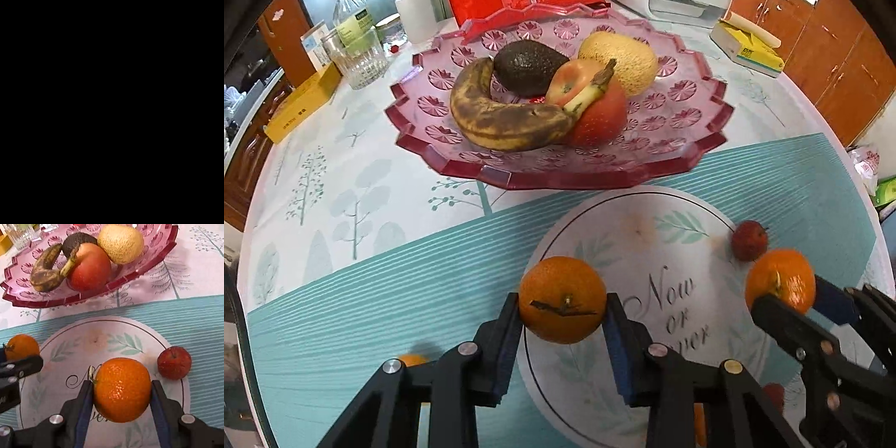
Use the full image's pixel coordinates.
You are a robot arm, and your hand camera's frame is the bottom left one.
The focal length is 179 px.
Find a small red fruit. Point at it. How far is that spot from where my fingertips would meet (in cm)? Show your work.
Where the fingertips would meet: pixel (122, 387), depth ≈ 12.9 cm
Small red fruit: pixel (173, 361), depth ≈ 15.7 cm
Ahead = object depth - fingertip depth = 15.7 - 12.9 = 2.8 cm
Right of the fingertips ≈ 4.7 cm
Down from the fingertips ≈ -1.5 cm
Total distance = sqrt(ahead^2 + right^2 + down^2) = sqrt(2.8^2 + 4.7^2 + (-1.5)^2) = 5.7 cm
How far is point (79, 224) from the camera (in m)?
0.309
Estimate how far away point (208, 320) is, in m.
0.200
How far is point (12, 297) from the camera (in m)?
0.191
